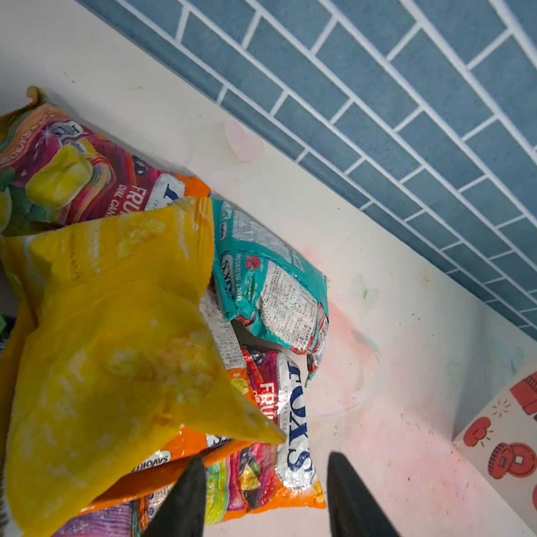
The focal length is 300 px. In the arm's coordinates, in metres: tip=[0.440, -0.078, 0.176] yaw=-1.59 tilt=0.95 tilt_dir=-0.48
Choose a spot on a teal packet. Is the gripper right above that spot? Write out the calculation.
Teal packet: pixel (272, 289)
Spot straight below the gripper: (181, 446)
Error right in the image ≈ 0.066 m
Error up in the image ≈ 0.098 m
Image right, in the arm's axes = (cos(yaw), sin(yaw)) = (cos(-1.59), sin(-1.59)) = (-0.019, -1.000)
Image up, in the arm's axes = (-sin(yaw), cos(yaw)) = (1.000, -0.019)
Move = error right × image right + error up × image up = 0.066 × (-0.019, -1.000) + 0.098 × (1.000, -0.019) = (0.097, -0.068) m
Goal = tip + move = (0.440, -0.078) + (0.097, -0.068) = (0.537, -0.146) m
Length of the move = √(0.097² + (-0.068)²) = 0.118 m
Lined up (within 0.02 m)? 0.118 ≥ 0.02, so no
